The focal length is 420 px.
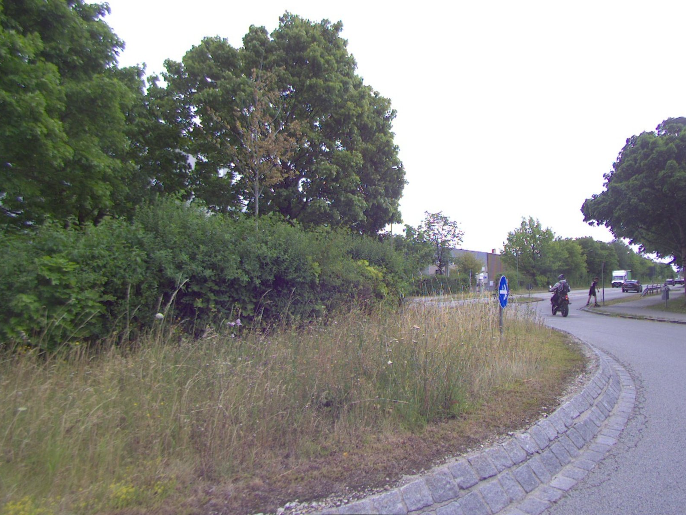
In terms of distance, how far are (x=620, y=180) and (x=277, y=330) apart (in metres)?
21.6

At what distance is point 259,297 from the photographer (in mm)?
6621

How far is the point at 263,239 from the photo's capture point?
22.5 ft

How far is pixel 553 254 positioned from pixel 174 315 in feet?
251

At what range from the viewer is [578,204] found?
2459cm

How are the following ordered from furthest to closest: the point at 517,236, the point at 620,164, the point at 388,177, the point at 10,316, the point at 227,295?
1. the point at 517,236
2. the point at 620,164
3. the point at 388,177
4. the point at 227,295
5. the point at 10,316

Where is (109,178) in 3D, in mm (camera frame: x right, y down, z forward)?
(-5868, -1901, 10921)

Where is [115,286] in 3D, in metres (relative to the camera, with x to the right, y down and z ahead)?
(-3.00, 0.36, 5.72)

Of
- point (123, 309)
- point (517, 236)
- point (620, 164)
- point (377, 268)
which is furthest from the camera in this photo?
point (517, 236)

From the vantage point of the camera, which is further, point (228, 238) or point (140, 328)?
point (228, 238)

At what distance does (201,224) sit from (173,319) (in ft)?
5.01

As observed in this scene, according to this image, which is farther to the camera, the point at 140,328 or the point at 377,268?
the point at 377,268

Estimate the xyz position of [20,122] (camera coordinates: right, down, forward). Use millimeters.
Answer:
(-4966, -1992, 6764)

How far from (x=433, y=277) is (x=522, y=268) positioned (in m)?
37.1

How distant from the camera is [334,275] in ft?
25.4

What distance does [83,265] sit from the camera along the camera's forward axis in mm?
5625

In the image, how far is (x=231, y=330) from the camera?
19.6ft

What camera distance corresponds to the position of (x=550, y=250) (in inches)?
2793

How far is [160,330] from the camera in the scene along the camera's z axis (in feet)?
19.9

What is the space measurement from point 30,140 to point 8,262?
278cm

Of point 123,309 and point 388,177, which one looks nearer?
point 123,309

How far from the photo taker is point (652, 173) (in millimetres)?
20276

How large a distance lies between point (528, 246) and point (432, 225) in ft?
88.7
